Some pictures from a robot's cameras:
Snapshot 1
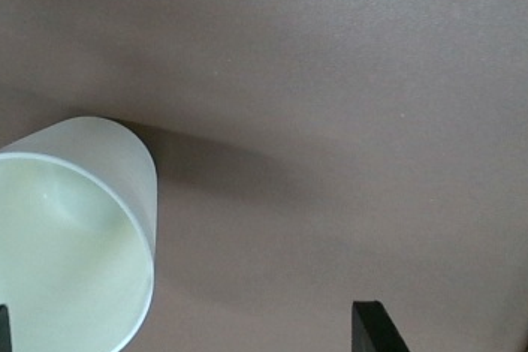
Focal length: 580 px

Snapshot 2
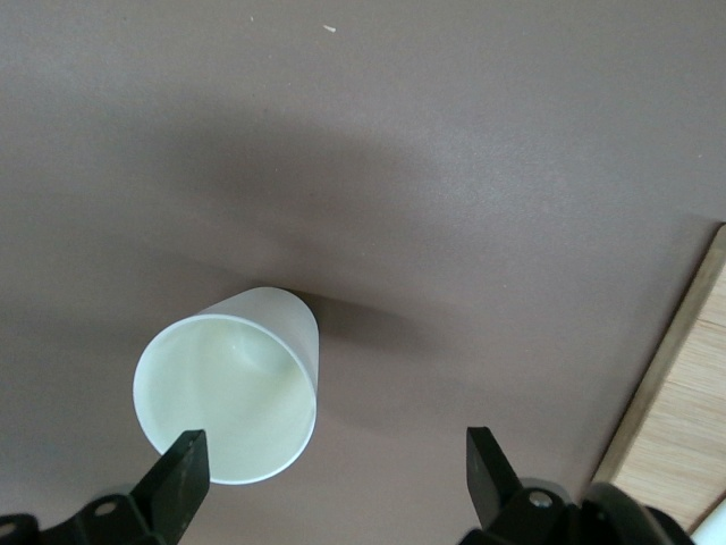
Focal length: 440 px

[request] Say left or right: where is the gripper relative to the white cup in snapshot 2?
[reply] right
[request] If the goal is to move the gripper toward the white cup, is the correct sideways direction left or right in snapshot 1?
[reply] left
